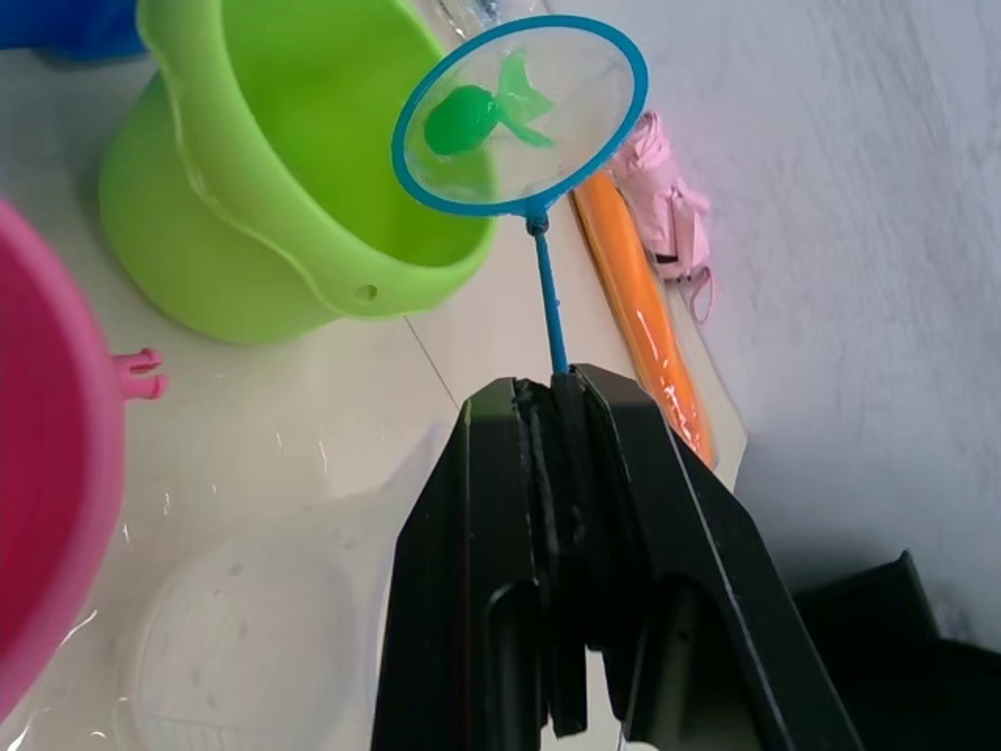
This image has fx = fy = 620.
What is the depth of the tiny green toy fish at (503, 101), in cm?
19.0
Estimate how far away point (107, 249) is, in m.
0.205
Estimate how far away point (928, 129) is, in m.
0.575
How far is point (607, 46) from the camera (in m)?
0.188
